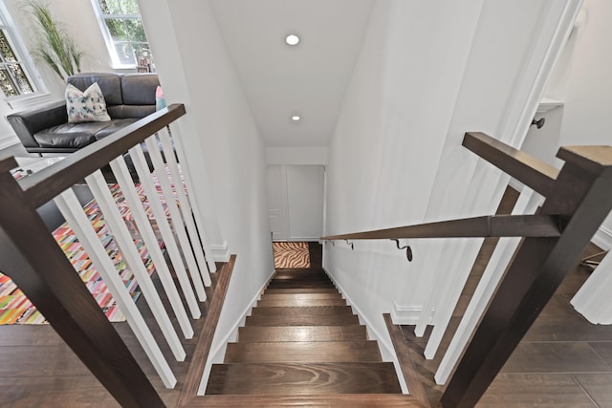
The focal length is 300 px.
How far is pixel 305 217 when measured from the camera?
5758 millimetres

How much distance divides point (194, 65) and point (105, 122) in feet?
9.69

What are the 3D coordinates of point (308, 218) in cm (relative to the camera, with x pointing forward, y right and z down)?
(577, 5, 28)

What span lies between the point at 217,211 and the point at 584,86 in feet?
8.69

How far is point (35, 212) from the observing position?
2.03ft

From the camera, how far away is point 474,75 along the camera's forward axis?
0.95 meters

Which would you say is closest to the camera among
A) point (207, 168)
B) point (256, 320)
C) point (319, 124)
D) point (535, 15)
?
point (535, 15)

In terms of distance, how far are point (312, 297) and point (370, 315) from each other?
1.23m

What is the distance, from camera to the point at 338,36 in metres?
2.11

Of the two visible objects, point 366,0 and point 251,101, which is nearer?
point 366,0

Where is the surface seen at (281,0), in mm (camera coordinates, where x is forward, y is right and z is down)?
(1844, -151, -1264)

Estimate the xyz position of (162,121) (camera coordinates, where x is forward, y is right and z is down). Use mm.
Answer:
(1247, -604, -345)

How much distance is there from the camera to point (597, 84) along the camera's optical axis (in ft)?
6.47

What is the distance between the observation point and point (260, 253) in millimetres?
3688

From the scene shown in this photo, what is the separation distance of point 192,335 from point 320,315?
1222 millimetres

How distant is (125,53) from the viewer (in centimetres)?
561

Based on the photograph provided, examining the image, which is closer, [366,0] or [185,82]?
[185,82]

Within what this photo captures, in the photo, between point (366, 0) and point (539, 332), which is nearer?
point (539, 332)

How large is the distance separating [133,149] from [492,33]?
1.24m

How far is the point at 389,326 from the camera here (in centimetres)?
159

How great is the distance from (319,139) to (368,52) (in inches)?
76.6

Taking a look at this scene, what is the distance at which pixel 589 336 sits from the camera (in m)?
1.39

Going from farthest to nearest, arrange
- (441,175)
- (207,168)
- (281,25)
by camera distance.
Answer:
(281,25)
(207,168)
(441,175)
